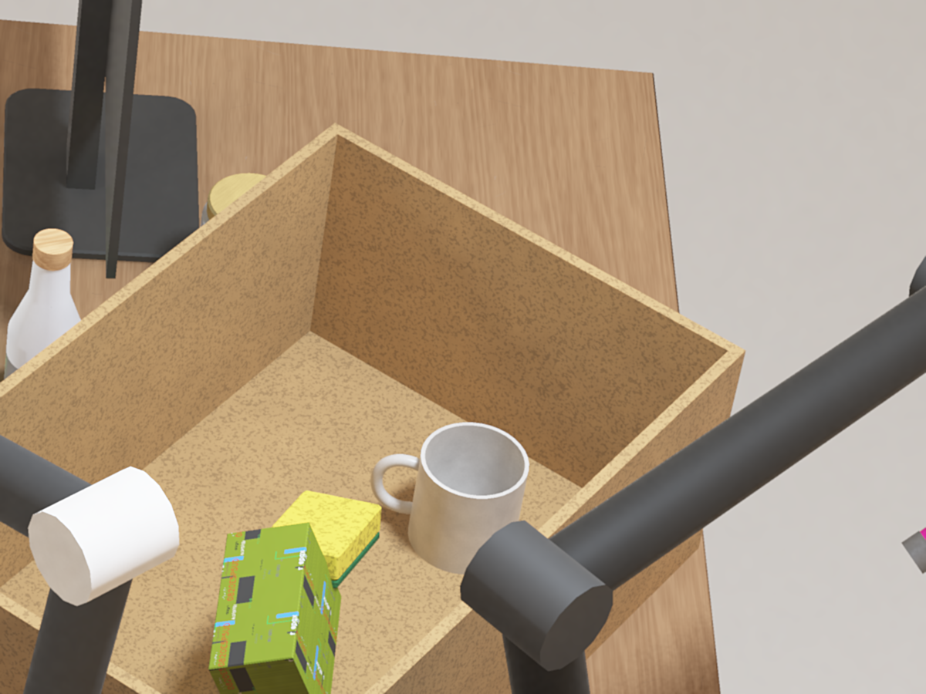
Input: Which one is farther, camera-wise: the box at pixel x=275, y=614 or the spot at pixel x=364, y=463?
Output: spot at pixel x=364, y=463
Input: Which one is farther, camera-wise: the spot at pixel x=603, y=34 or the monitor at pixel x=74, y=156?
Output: spot at pixel x=603, y=34
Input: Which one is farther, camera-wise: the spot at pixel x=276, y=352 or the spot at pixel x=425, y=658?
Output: spot at pixel x=276, y=352
